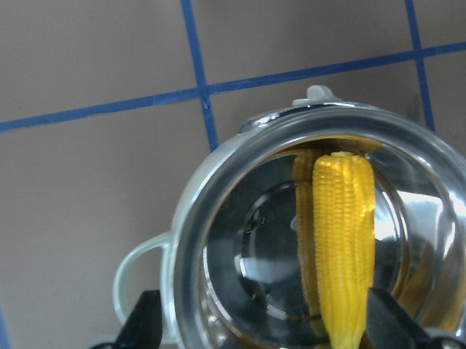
(1) Please state the horizontal and vertical adjustment that aligns the gripper's axis with the corn at 344,187.
Solution: right by 7 centimetres, up by 4 centimetres
(2) Robot, is the pot at 230,281 under 7.4 centimetres from your finger tips? Reply YES or NO.
Solution: NO
(3) How far must the jaws travel forward to reach the level of the corn at 344,187?
Solution: 11 centimetres
